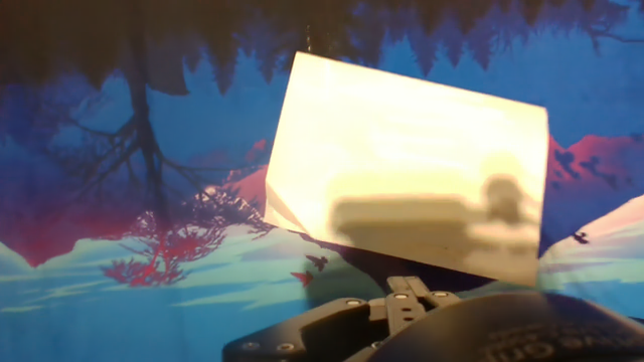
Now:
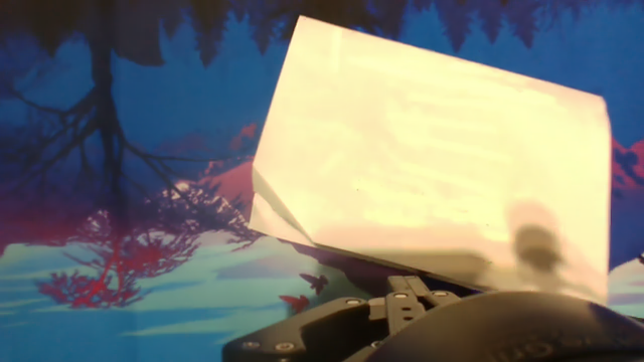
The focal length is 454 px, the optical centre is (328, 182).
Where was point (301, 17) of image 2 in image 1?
[298, 53]
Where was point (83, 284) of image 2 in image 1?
[137, 268]
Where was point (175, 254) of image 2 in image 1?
[208, 243]
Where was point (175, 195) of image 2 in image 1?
[205, 198]
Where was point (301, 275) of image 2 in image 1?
[306, 256]
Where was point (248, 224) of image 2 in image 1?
[263, 219]
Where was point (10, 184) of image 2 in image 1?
[74, 193]
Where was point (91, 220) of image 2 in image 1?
[140, 219]
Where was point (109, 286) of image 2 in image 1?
[157, 269]
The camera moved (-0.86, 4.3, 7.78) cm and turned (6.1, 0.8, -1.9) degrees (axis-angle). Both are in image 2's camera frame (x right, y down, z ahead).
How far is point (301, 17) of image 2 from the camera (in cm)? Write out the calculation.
Same point in image 1: (298, 53)
Lens distortion: small
With the camera's turn undone = (298, 53) rotated by (-6.1, -0.8, 1.9) degrees = (296, 103)
Disparity in y = 103 − 17 = 86 px
Pixels from centre = 103 − 182 = -79 px
Depth = (focal length × move down − pixels from centre × move ahead) ÷ disparity = (454 × 4.3 − (-79) × 7.78) ÷ 86 = (1952.2 − (-614.62)) ÷ 86 = 2566.82 ÷ 86 = 29.8 cm
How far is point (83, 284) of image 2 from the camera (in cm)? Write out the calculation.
Same point in image 1: (137, 268)
Lens distortion: small
With the camera's turn undone = (137, 268) rotated by (-6.1, -0.8, 1.9) degrees = (121, 313)
Disparity in x = 121 − 83 = 38 px
Pixels from centre = 121 − 328 = -207 px
Depth = (focal length × move right − pixels from centre × move ahead) ÷ disparity = (454 × (-0.86) − (-207) × 7.78) ÷ 38 = (-390.44 − (-1610.46)) ÷ 38 = 1220.02 ÷ 38 = 32.1 cm
